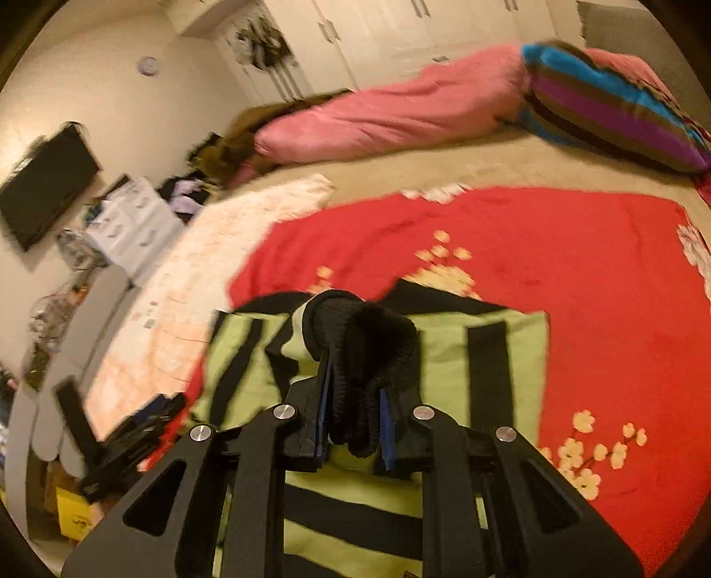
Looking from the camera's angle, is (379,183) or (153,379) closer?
(153,379)

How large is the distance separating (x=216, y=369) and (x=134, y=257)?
1.472 meters

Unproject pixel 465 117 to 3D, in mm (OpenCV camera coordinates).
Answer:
(268, -419, 515)

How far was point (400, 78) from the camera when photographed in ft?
5.936

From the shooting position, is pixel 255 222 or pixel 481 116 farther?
pixel 255 222

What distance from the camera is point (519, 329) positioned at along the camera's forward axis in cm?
22.8

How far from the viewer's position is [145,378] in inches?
17.22

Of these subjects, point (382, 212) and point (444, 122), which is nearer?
point (382, 212)

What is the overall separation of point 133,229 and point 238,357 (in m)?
1.546

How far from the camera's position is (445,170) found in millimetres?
513

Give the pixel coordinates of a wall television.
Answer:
(45, 187)

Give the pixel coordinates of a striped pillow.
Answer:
(613, 102)

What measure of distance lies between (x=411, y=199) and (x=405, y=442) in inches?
17.06

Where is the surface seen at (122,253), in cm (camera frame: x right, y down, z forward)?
(-133.5, -22.5, 114.7)

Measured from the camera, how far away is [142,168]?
1.475m

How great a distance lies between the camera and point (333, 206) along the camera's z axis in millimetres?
524

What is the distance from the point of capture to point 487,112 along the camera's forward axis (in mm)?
495

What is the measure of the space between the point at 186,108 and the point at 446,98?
2.562 m

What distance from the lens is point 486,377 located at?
221 millimetres
